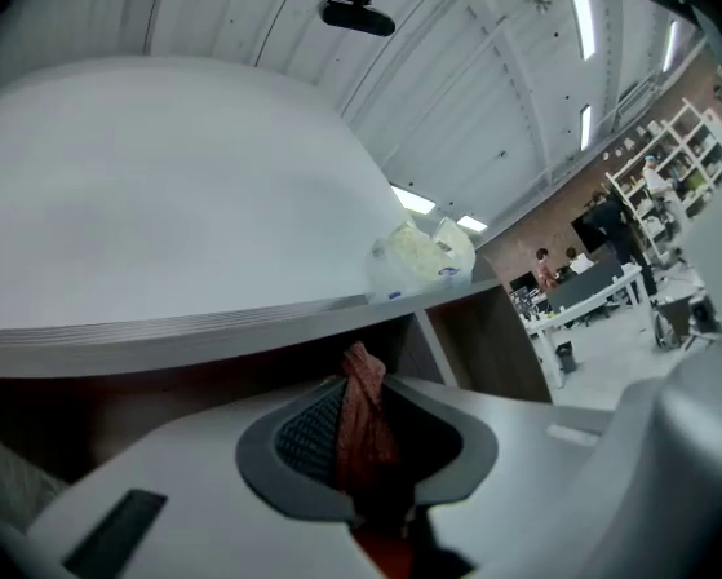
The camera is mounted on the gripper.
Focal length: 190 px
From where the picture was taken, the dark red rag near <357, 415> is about 10.1 centimeters away.
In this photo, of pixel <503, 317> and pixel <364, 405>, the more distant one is pixel <503, 317>.
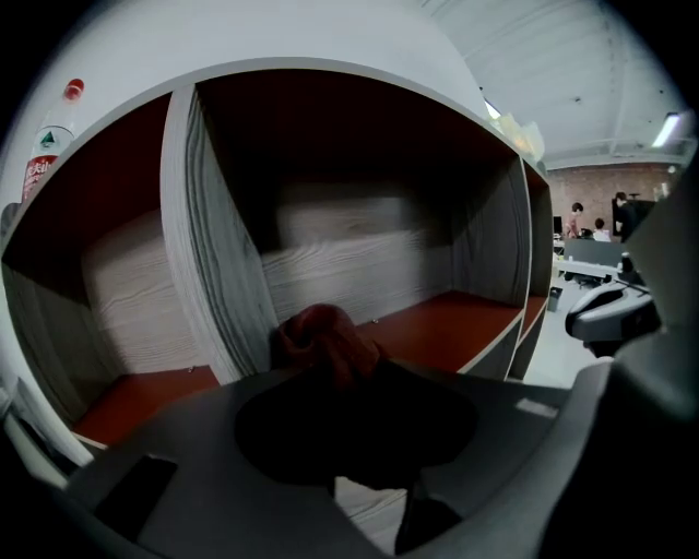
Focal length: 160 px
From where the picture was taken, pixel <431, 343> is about 16.0 centimeters away.
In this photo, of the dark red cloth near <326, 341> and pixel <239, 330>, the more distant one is the dark red cloth near <326, 341>.
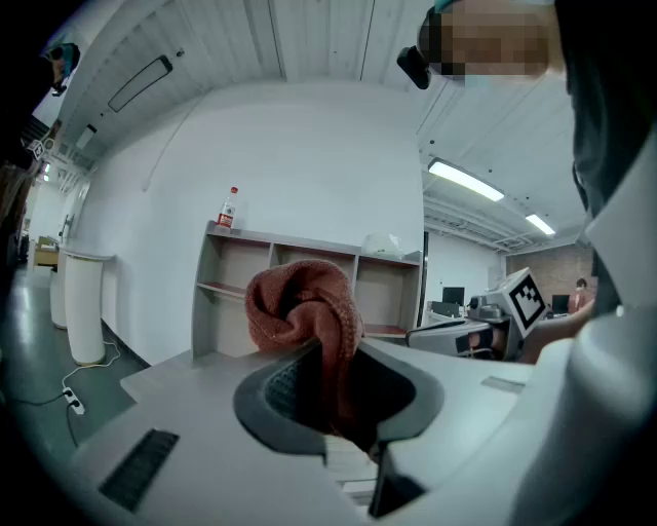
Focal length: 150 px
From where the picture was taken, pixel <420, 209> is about 71.3 centimeters away.
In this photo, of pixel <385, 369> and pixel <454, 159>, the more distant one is pixel <454, 159>.
